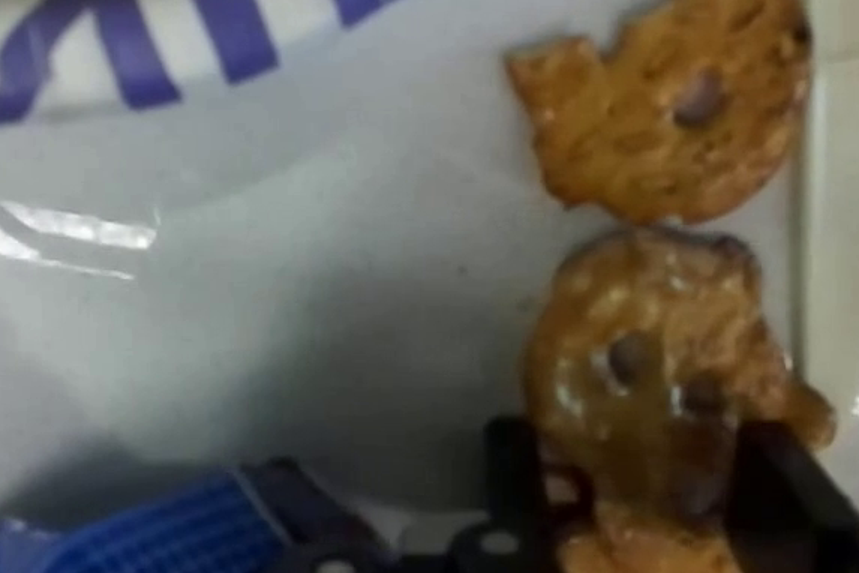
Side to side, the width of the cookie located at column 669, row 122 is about 4 centimetres.
